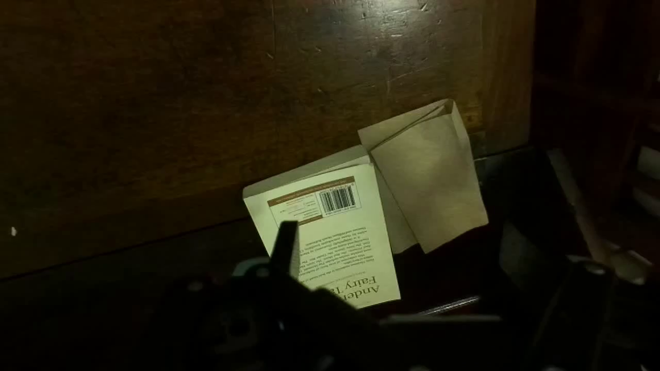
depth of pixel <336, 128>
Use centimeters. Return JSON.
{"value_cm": 37.0}

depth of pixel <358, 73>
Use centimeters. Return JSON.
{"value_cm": 34.9}

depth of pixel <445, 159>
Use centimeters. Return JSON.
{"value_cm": 41.1}

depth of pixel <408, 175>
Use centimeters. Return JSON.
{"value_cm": 41.0}

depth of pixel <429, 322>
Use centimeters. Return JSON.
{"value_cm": 9.6}

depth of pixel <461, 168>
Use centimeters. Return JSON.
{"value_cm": 42.3}

